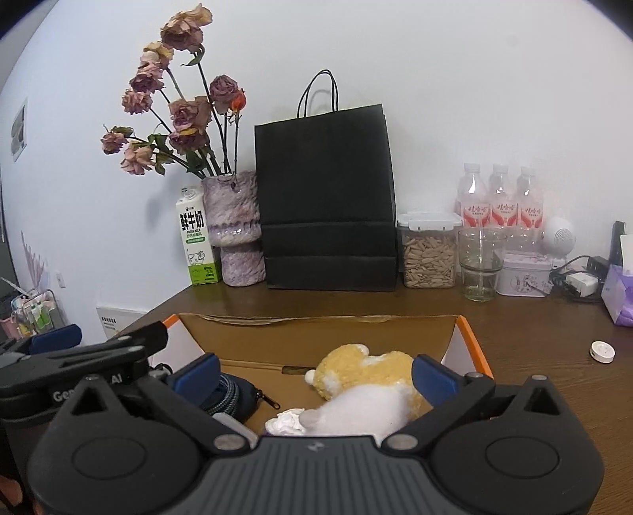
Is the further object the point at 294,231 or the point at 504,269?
the point at 294,231

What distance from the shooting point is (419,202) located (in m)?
0.570

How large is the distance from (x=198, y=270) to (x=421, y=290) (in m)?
0.506

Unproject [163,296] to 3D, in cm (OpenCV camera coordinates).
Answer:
(-51.8, 3.7, 89.8)

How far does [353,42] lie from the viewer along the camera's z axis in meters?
0.468

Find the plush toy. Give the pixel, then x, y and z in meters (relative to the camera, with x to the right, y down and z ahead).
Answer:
(364, 376), at (0.037, 0.072, 0.225)

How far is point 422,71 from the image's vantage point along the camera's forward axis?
0.457 meters

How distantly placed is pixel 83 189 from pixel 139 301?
533 millimetres

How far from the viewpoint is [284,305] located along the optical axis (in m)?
0.527

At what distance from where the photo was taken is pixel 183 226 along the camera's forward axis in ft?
2.092

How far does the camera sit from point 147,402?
7.2 cm

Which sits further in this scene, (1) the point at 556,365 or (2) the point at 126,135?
(2) the point at 126,135

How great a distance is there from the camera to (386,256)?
51.3cm

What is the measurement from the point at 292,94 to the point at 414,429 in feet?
2.218

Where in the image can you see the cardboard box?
(469,337)

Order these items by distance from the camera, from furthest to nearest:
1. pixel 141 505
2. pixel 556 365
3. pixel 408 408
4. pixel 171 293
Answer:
pixel 171 293 → pixel 556 365 → pixel 408 408 → pixel 141 505

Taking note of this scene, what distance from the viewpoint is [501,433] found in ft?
0.169

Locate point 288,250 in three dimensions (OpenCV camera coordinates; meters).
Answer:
(-0.057, -0.069, 0.571)

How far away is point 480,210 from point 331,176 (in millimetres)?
290
